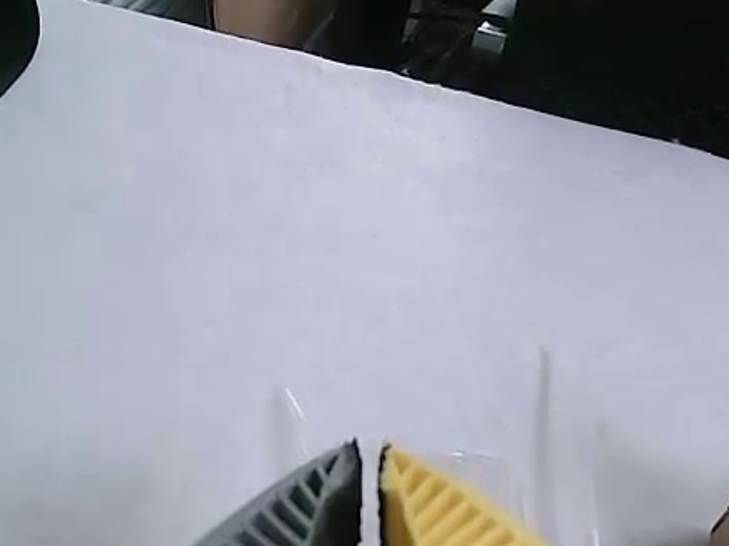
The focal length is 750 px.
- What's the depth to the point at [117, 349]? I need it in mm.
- About 294 mm.
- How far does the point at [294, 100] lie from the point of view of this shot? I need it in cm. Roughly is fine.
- 43 cm or so.
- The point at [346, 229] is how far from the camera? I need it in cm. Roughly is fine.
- 35 cm or so.
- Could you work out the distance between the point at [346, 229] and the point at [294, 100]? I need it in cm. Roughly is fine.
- Just about 11 cm.
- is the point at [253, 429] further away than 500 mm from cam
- no
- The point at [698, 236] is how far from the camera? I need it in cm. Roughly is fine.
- Close to 37 cm.
